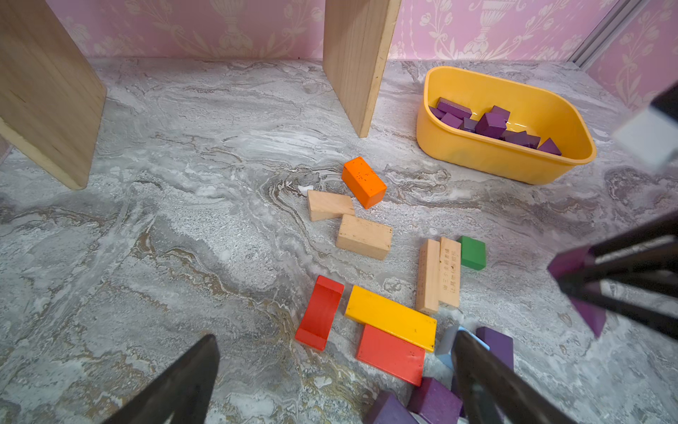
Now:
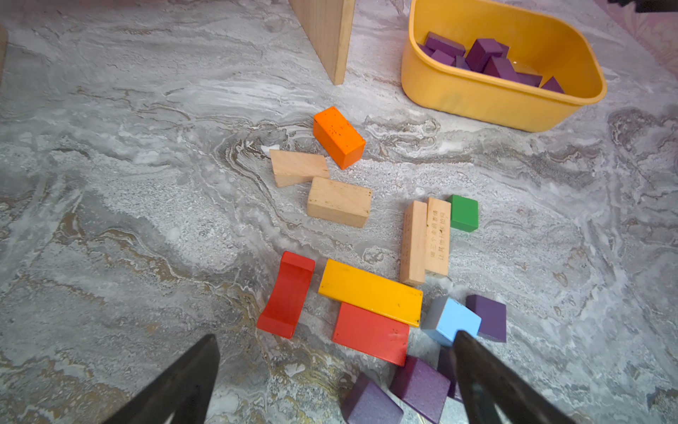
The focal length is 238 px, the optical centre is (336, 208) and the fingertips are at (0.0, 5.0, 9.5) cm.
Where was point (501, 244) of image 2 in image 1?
[508, 283]
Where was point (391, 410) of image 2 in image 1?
[409, 421]
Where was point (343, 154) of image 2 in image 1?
[367, 197]
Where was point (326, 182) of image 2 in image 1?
[353, 219]
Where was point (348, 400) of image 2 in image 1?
[369, 414]
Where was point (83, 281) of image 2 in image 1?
[151, 290]
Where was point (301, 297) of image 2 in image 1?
[330, 317]
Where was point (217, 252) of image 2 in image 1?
[259, 273]
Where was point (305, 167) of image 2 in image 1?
[335, 205]
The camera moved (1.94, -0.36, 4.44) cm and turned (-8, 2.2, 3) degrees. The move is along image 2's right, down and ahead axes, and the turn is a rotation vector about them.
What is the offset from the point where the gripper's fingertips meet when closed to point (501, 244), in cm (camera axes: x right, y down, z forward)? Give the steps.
In image 1: (508, 283)
Lens distortion: small
With the camera's turn undone = (508, 283) rotated by (8, -2.2, -3) degrees = (492, 238)
Parallax in x = 492 − 501 = -9 px, too small to triangulate
Depth by eye ≈ 25.8 cm
Right of the camera ≈ 18.0 cm
Down from the camera ≈ 3.7 cm
Offset = (right, down, depth) − fingertips = (18.0, 3.7, 25.8) − (0.0, 5.0, 9.5) = (18.0, -1.3, 16.3) cm
If I closed now, would that point be between the fingertips? no
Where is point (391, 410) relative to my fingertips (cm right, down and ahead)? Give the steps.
In image 1: (409, 421)
Lens distortion: small
With the camera's turn undone = (409, 421) rotated by (8, -2.2, -3) degrees = (401, 362)
Parallax in y = 362 − 410 = -48 px
Pixels from centre = 362 − 208 = 154 px
Depth = (focal length × move down − pixels from centre × move ahead) / parallax = (238 × (-0.36) − 154 × 4.44) / (-48) = (-85.68 − 683.76) / (-48) = -769.44 / (-48) = 16.0 cm
Right of the camera ≈ 3.7 cm
Down from the camera ≈ 12.7 cm
Offset = (right, down, depth) − fingertips = (3.7, 12.7, 16.0) − (0.0, 5.0, 9.5) = (3.7, 7.7, 6.5) cm
If I closed now, would that point be between the fingertips? no
